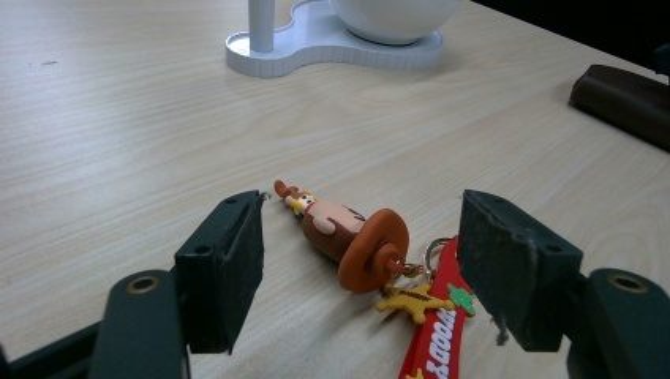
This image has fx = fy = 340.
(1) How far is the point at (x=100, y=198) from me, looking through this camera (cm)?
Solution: Roughly 16.2 centimetres.
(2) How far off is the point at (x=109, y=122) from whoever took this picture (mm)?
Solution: Roughly 204 millimetres.
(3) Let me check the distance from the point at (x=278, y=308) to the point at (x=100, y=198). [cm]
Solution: Roughly 10.2 centimetres.
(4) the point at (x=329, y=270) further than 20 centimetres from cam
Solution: No.
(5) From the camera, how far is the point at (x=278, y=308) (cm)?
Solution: Roughly 13.6 centimetres.
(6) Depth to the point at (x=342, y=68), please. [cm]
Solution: Roughly 30.8 centimetres.
